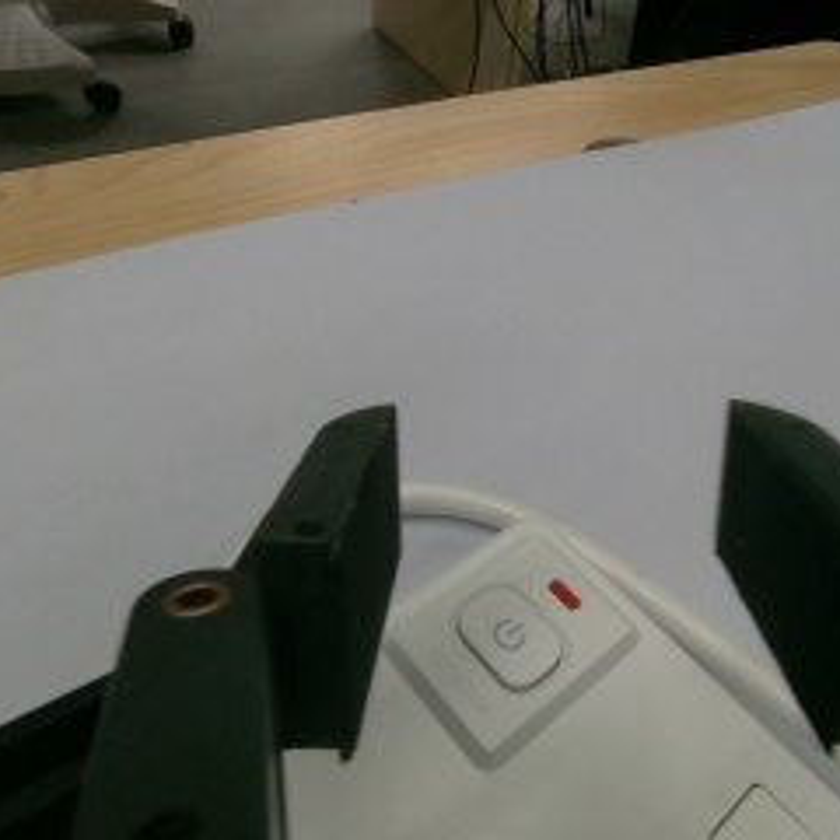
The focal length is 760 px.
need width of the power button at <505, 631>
roughly 1.8cm

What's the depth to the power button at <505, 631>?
Roughly 13.4cm.

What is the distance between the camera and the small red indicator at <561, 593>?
The depth is 14.1cm.

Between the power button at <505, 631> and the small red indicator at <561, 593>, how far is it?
That's roughly 1.4cm.

